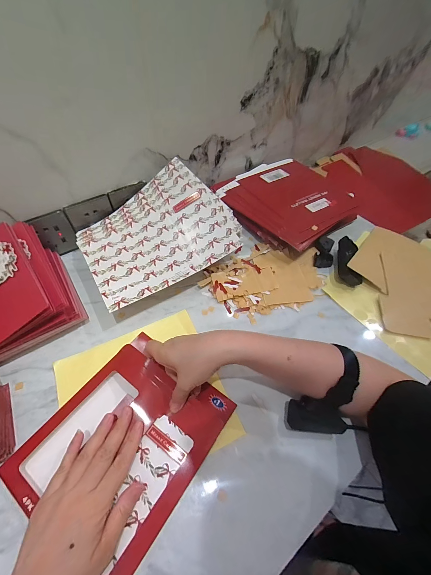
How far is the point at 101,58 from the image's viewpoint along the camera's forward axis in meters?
0.36

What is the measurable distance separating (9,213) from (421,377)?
72.1cm

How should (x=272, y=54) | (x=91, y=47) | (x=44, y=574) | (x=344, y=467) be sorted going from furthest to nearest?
(x=272, y=54)
(x=91, y=47)
(x=344, y=467)
(x=44, y=574)

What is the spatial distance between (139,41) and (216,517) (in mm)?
661

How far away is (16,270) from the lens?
0.36 metres

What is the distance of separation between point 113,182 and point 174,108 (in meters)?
0.18

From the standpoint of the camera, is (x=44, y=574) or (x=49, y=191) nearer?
(x=44, y=574)

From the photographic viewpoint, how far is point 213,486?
29.7 cm

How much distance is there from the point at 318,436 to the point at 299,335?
0.492 ft

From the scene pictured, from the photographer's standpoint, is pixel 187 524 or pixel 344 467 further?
pixel 344 467

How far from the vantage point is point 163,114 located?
0.46 m

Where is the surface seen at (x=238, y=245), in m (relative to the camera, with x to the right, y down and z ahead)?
(0.043, -0.078, 0.451)

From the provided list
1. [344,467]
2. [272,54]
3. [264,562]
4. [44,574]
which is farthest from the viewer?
[272,54]

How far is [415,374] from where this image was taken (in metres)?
0.39

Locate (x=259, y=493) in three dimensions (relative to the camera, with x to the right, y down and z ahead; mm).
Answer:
(53, 250, 297)

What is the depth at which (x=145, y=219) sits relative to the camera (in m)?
0.48

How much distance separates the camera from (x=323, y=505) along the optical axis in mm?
291

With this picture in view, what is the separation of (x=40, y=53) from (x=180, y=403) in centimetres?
49.7

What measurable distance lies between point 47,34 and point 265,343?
1.563ft

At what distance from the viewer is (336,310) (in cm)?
45.2

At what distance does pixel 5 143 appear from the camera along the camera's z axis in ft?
1.16

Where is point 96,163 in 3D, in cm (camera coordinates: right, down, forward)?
(-21.4, -22.2, 44.0)

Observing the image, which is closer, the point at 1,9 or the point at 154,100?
the point at 1,9
